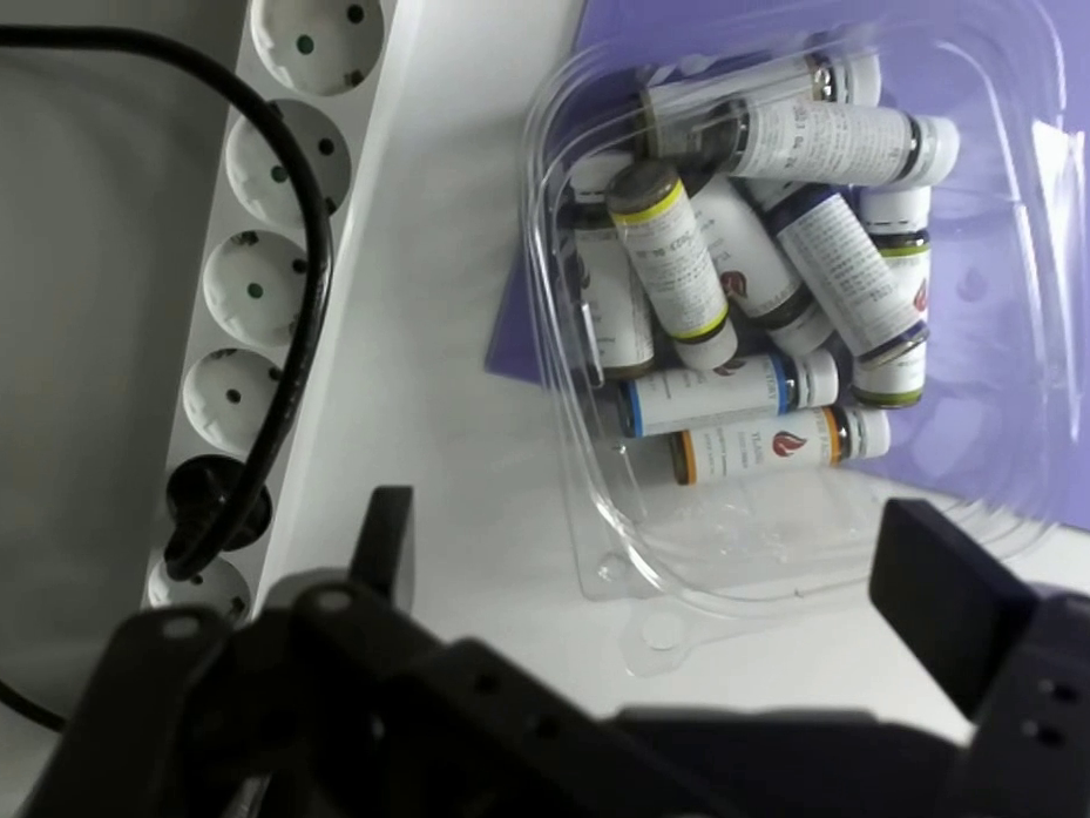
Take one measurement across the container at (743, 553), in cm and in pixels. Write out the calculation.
Real size ≈ 20.3 cm
Opposite edges: (542, 365), (1082, 279)
Apparent size = sqrt((1082 - 542)^2 + (365 - 279)^2) = 547 px
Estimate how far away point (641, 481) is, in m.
0.36
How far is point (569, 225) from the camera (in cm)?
30.7
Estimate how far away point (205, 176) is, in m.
0.32
